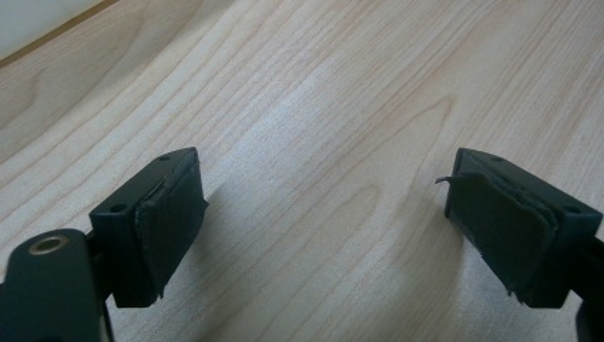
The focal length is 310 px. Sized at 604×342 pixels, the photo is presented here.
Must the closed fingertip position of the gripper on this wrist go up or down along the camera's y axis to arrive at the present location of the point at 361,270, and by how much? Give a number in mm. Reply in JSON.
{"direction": "down", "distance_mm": 28}

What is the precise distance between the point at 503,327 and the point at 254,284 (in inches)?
2.85

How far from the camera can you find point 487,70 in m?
0.127

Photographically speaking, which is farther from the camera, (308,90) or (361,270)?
(308,90)

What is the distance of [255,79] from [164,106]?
1.45 inches

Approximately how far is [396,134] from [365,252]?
4.5 cm

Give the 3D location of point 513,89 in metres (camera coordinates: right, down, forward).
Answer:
(0.085, -0.033, 0.123)

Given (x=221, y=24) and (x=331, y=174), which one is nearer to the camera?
(x=331, y=174)

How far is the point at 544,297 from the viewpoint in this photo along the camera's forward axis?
0.205 feet

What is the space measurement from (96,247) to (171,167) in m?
0.024

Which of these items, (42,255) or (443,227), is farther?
(443,227)

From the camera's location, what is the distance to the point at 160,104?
4.68 inches

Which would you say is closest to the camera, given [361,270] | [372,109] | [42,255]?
[42,255]

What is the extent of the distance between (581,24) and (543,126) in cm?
6.4

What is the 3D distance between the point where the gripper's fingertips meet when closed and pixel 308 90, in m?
0.036

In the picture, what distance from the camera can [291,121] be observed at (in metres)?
0.116

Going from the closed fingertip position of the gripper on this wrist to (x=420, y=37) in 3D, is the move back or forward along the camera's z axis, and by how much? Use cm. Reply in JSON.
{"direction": "forward", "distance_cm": 2.3}

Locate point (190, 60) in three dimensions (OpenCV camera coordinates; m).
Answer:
(-0.047, -0.046, 0.128)

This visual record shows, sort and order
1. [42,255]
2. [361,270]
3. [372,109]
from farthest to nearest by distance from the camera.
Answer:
[372,109], [361,270], [42,255]

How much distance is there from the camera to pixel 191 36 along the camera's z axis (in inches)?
5.28

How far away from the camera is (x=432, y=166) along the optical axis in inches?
4.26

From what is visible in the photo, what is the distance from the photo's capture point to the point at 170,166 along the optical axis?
7.8 centimetres

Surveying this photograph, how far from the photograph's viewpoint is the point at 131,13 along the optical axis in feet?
0.459

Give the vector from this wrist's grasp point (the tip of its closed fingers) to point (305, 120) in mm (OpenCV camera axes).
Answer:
(-9, -21, 4)

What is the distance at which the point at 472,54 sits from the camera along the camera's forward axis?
0.428 ft

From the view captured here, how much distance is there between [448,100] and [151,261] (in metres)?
0.114

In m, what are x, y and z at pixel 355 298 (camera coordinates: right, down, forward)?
(0.016, 0.037, 0.090)
